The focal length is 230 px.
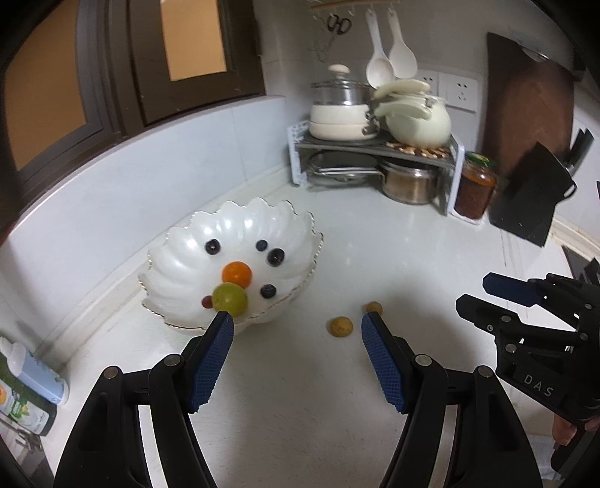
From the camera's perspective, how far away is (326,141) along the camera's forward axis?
486mm

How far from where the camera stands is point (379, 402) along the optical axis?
20.0cm

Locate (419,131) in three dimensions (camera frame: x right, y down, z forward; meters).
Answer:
(0.253, -0.256, 0.379)

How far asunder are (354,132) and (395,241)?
25.4 centimetres

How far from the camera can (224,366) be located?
25.3 cm

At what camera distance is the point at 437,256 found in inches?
13.92

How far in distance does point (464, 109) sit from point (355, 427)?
26.98 inches

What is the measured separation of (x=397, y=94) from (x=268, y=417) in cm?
59.7

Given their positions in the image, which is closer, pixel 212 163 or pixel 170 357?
pixel 170 357

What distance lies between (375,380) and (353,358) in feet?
0.127

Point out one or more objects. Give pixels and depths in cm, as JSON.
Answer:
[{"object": "green grape", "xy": [230, 299], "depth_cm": 27.5}, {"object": "white tabletop", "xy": [338, 375], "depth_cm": 23.3}, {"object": "orange fruit", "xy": [237, 273], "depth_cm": 32.1}]

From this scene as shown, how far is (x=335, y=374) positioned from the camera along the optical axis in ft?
0.769

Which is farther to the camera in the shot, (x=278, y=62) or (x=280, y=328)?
(x=278, y=62)

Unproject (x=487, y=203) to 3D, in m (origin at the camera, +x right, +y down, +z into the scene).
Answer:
(0.438, -0.118, 0.388)

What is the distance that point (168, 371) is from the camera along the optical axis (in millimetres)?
65

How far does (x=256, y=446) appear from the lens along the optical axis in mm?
176

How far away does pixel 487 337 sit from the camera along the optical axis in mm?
223

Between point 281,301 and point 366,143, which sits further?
point 366,143
